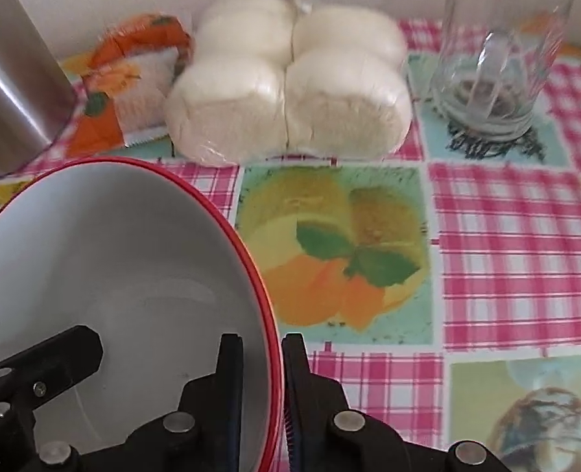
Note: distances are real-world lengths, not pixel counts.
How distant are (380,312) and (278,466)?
0.095 meters

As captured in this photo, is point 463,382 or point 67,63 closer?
point 463,382

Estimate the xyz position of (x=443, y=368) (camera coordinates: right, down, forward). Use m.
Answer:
(0.080, 0.067, 0.186)

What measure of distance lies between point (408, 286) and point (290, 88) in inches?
4.88

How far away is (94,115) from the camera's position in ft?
0.827

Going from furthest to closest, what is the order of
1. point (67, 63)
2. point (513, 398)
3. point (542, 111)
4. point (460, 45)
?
1. point (67, 63)
2. point (542, 111)
3. point (460, 45)
4. point (513, 398)

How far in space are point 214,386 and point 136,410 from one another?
0.213 ft

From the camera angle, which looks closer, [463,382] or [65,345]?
[65,345]

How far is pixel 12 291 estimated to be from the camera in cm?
11.2

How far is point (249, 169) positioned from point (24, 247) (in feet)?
0.544

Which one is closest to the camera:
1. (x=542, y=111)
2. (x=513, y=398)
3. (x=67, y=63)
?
(x=513, y=398)

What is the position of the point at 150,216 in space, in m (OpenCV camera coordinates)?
(-0.042, -0.006, 0.115)

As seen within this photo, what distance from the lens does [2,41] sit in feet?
0.724

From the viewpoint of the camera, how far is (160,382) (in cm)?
13.2

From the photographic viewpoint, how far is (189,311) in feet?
0.446

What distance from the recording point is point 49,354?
0.107m

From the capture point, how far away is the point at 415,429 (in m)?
0.174

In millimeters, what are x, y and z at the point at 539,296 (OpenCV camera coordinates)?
(144, 33, 194)

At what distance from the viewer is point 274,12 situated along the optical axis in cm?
23.6

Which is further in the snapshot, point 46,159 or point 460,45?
point 46,159

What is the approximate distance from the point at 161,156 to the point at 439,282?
0.669ft

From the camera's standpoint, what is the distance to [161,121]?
10.25 inches

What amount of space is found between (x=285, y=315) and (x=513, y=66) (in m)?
0.193
